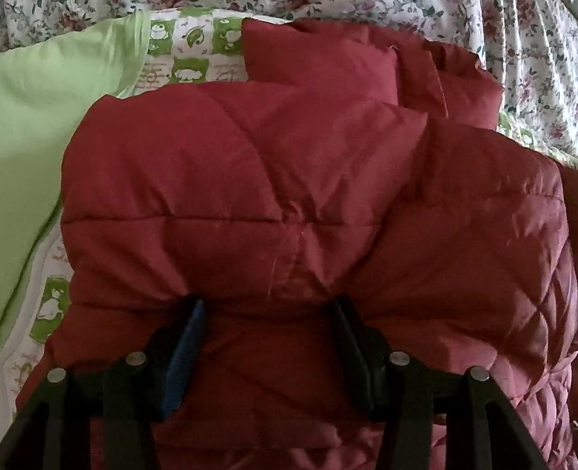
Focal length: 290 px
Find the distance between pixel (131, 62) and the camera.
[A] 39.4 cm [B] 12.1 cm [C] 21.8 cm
C
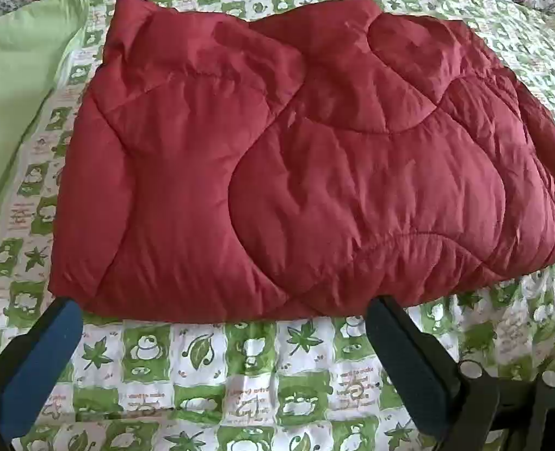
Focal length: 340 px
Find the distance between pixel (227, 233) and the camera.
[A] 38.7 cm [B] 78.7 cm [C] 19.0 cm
C
